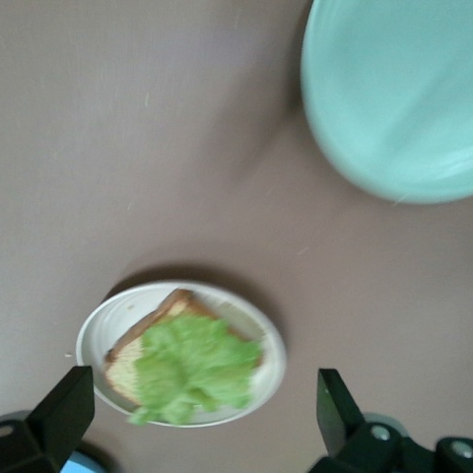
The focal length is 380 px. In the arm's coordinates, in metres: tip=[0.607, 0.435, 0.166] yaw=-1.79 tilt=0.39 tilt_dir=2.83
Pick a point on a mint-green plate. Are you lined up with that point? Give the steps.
Mint-green plate: at (426, 91)
Spot straight below the gripper: (227, 209)
Error right in the picture ≈ 0.137 m
Error up in the picture ≈ 0.094 m
Picture right, in the arm's axes = (cos(yaw), sin(yaw)) = (cos(-1.79), sin(-1.79)) = (-0.217, -0.976)
Picture up, in the arm's axes = (-sin(yaw), cos(yaw)) = (0.976, -0.217)
Move = error right × picture right + error up × picture up = 0.137 × (-0.217, -0.976) + 0.094 × (0.976, -0.217) = (0.062, -0.154) m
Target = tip + move = (0.607, 0.435) + (0.062, -0.154) = (0.669, 0.281) m
Distance to move = √(0.062² + (-0.154)²) = 0.166 m
Lined up (within 0.02 m)? 0.166 ≥ 0.02, so no
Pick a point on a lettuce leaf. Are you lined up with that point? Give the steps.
Lettuce leaf: at (194, 365)
Spot straight below the gripper: (227, 209)
Error right in the picture ≈ -0.032 m
Error up in the picture ≈ -0.145 m
Picture right, in the arm's axes = (cos(yaw), sin(yaw)) = (cos(-1.79), sin(-1.79)) = (-0.217, -0.976)
Picture up, in the arm's axes = (-sin(yaw), cos(yaw)) = (0.976, -0.217)
Move = error right × picture right + error up × picture up = -0.032 × (-0.217, -0.976) + (-0.145) × (0.976, -0.217) = (-0.135, 0.063) m
Target = tip + move = (0.607, 0.435) + (-0.135, 0.063) = (0.472, 0.498) m
Distance to move = √((-0.135)² + 0.063²) = 0.149 m
Lined up (within 0.02 m)? 0.149 ≥ 0.02, so no
